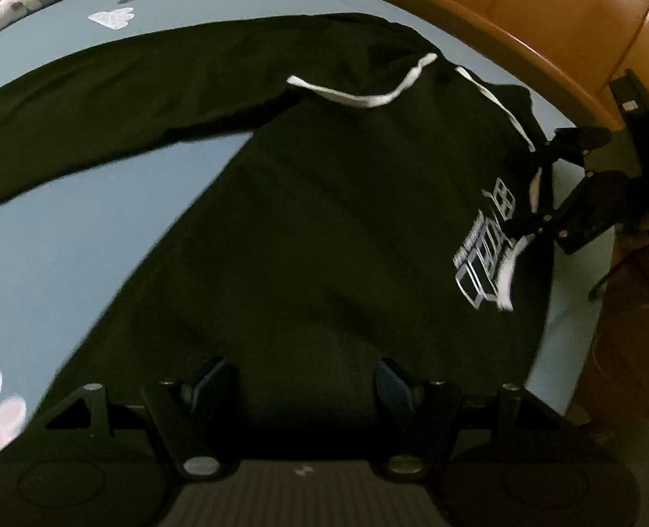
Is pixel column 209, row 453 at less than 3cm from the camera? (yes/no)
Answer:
no
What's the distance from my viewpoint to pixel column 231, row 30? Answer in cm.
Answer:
33.5cm
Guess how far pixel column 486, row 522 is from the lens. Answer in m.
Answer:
0.041m
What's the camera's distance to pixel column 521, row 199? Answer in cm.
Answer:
29.5cm
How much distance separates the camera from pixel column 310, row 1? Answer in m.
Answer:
0.461m
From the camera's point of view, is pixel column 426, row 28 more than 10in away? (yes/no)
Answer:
yes
